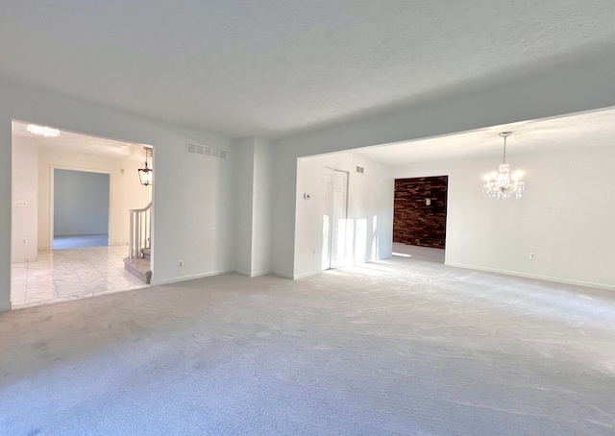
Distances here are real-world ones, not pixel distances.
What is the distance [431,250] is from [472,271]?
4.12 meters

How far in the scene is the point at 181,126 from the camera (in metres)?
4.59

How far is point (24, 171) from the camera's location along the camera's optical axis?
6.04m

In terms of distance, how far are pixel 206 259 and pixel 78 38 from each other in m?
3.68

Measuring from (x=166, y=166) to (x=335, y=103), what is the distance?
295cm

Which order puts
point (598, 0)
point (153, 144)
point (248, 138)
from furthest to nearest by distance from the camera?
point (248, 138) → point (153, 144) → point (598, 0)

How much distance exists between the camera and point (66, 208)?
10.4 metres

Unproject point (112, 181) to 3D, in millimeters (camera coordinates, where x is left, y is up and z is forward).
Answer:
(5955, 1132, 8320)

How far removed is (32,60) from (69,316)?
2717 mm

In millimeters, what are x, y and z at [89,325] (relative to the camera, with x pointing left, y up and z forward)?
(2386, -1175, 2980)

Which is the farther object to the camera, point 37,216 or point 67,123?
point 37,216

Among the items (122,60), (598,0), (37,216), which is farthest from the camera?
(37,216)

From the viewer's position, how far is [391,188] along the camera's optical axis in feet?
27.0

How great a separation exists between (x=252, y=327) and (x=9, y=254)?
307cm

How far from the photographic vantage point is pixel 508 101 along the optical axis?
279 cm

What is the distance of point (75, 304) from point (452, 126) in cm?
522

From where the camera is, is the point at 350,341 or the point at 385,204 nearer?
the point at 350,341

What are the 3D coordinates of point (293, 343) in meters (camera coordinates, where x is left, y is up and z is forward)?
(0.14, -1.25, 2.72)

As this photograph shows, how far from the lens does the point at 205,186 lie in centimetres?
502

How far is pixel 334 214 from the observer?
6.21 meters

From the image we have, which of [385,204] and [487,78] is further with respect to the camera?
[385,204]

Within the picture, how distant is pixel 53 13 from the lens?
1896mm

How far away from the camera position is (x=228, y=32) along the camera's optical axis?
2.04 meters
